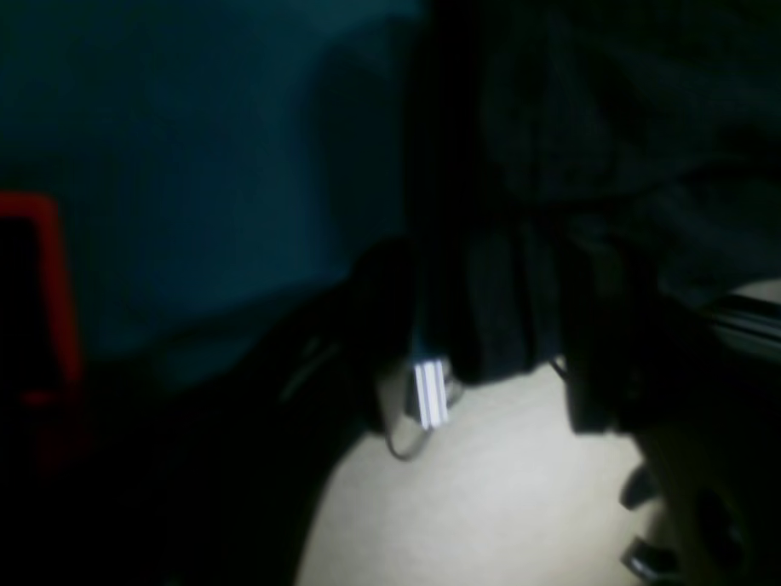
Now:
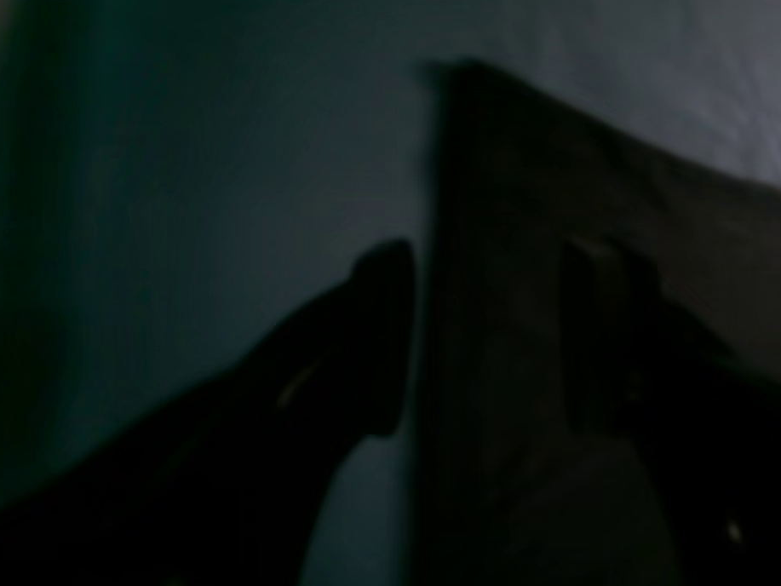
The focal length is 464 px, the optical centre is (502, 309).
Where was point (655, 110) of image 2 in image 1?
out of view
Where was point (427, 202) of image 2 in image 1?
out of view
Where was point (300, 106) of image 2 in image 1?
out of view
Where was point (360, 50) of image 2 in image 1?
out of view
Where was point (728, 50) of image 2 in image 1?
out of view
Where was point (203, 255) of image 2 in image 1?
out of view
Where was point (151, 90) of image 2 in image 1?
out of view
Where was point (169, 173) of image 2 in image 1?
out of view
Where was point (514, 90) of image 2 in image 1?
out of view
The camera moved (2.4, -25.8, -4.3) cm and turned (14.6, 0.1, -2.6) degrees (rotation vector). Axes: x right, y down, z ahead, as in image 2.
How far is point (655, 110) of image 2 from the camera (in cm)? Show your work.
Same point in image 1: out of view, so can't triangulate
Estimated depth ≈ 24.0 cm
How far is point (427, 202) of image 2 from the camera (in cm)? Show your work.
Same point in image 1: out of view, so can't triangulate
Estimated depth ≈ 17.3 cm
